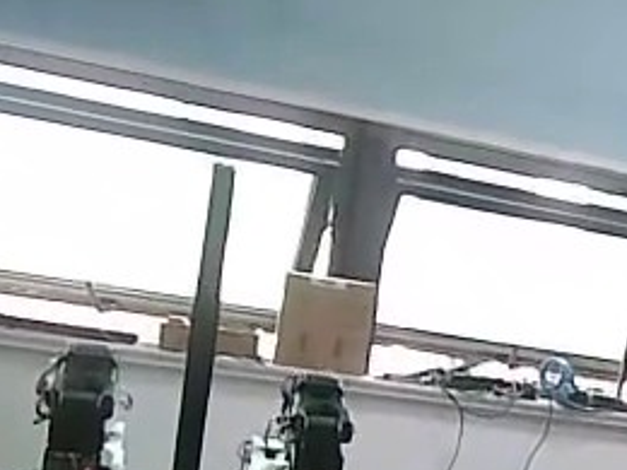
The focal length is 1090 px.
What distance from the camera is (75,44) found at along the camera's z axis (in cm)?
221.5

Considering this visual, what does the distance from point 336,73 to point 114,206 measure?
20.60 inches

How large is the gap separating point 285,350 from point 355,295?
179 mm

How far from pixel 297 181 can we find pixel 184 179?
0.752ft

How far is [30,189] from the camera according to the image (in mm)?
2310

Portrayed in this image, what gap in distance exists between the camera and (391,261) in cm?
240.7

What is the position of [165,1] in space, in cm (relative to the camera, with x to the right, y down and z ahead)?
(-27.3, -44.0, 224.0)

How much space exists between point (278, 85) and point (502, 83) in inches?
18.44

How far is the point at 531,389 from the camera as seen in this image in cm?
228.0

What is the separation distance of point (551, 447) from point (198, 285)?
101.4 cm

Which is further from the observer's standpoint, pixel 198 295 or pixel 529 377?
pixel 529 377

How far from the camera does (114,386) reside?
114.5cm

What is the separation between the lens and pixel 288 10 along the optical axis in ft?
7.452

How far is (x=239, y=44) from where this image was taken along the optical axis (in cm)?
225.5

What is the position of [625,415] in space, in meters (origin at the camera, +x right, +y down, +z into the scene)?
(0.672, 0.387, 2.275)

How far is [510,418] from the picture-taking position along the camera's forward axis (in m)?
2.239

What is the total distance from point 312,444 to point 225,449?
3.459 ft

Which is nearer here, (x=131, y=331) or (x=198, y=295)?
(x=198, y=295)

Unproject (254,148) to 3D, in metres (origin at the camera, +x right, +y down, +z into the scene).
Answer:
(-0.118, -0.177, 2.357)

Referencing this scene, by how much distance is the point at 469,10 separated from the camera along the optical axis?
232.2 centimetres
